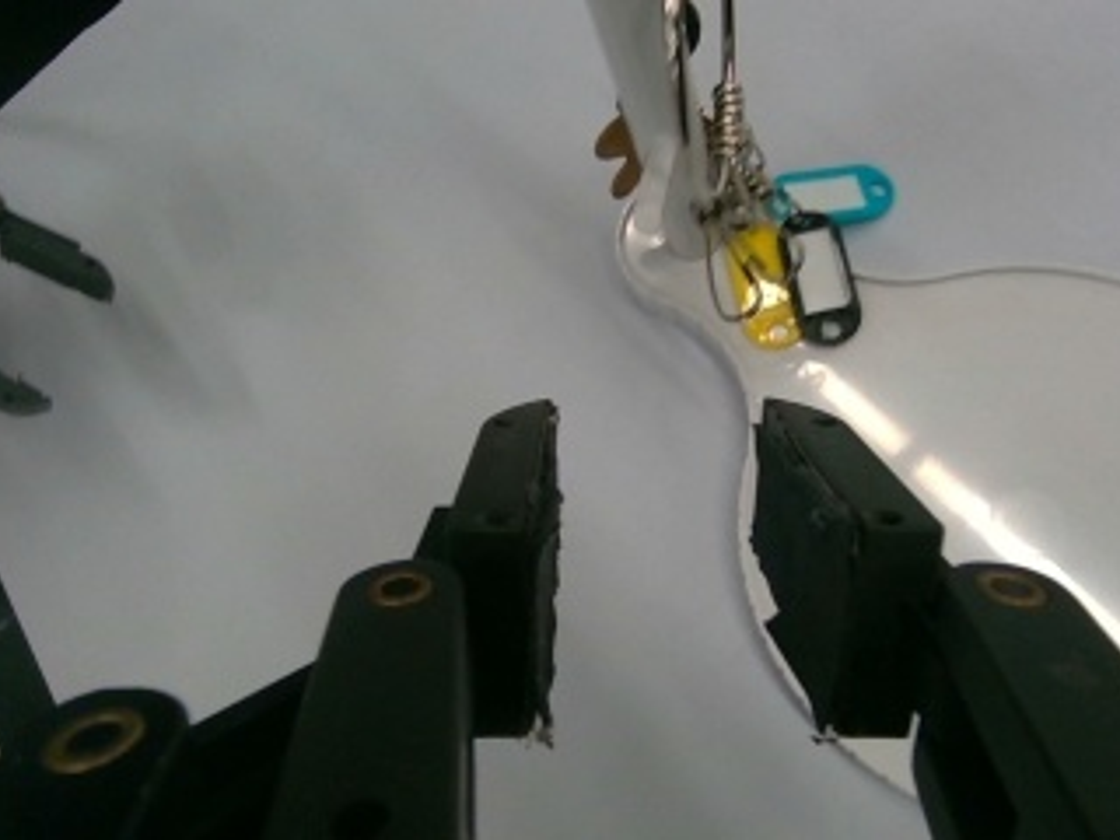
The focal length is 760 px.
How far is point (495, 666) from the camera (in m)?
0.079
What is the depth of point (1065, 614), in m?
0.066
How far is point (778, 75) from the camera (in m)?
0.296
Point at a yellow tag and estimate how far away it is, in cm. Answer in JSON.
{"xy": [771, 330], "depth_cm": 25.9}
